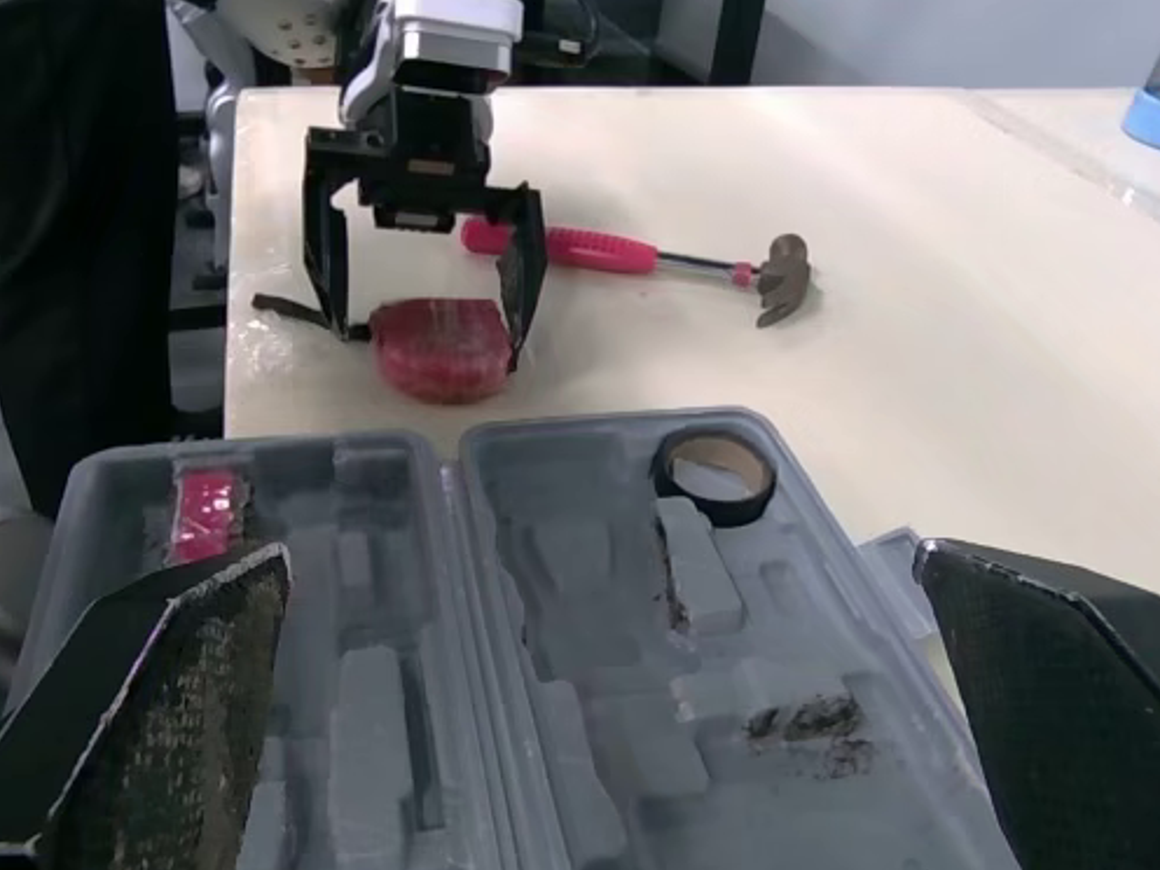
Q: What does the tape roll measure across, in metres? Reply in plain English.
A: Around 0.042 m across.
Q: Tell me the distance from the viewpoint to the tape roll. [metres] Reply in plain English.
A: 0.331 m, roughly.
